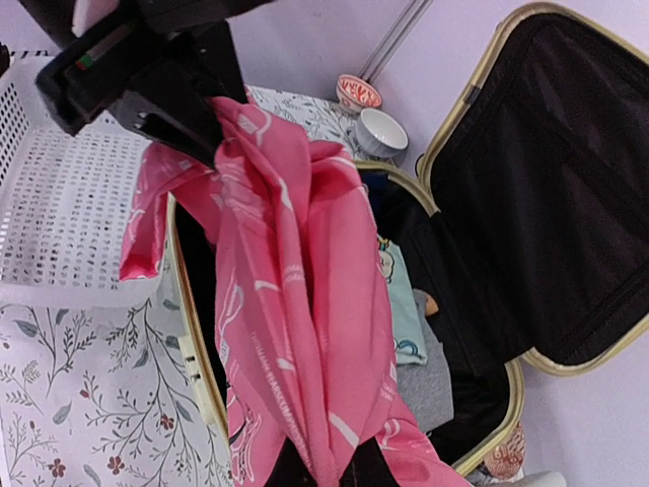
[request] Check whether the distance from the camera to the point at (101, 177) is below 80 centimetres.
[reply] Yes
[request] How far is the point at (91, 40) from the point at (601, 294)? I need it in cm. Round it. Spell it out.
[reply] Forty-nine centimetres
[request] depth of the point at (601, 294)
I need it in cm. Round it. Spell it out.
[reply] Thirty-two centimetres
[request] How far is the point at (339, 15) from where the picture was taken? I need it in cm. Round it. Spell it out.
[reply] Sixty-three centimetres
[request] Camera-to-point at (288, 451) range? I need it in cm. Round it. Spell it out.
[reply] Seven centimetres
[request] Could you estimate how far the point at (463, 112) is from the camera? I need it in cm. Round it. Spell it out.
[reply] Forty-eight centimetres
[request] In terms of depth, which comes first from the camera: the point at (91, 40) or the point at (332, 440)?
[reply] The point at (332, 440)
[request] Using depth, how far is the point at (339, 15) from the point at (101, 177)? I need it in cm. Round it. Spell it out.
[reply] Fifty-seven centimetres
